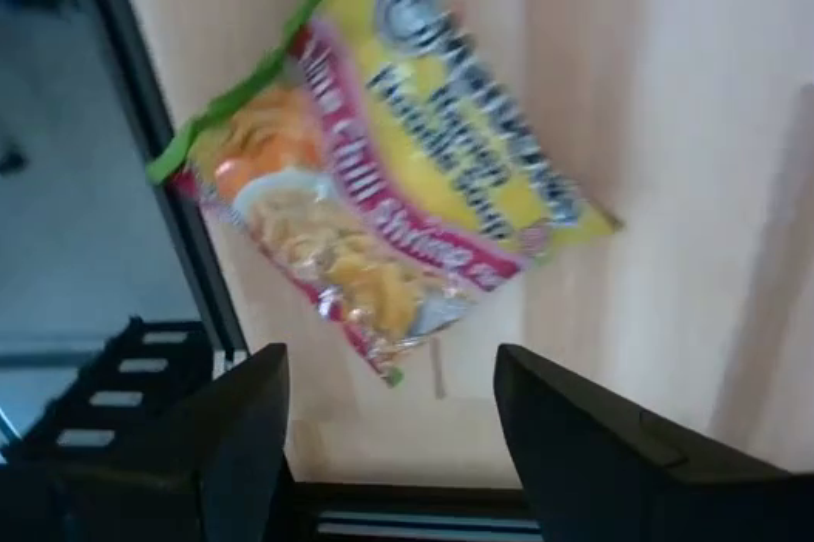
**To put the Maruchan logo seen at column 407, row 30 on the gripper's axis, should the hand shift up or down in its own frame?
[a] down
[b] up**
b

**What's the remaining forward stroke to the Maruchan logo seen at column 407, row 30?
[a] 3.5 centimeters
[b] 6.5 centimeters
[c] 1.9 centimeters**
b

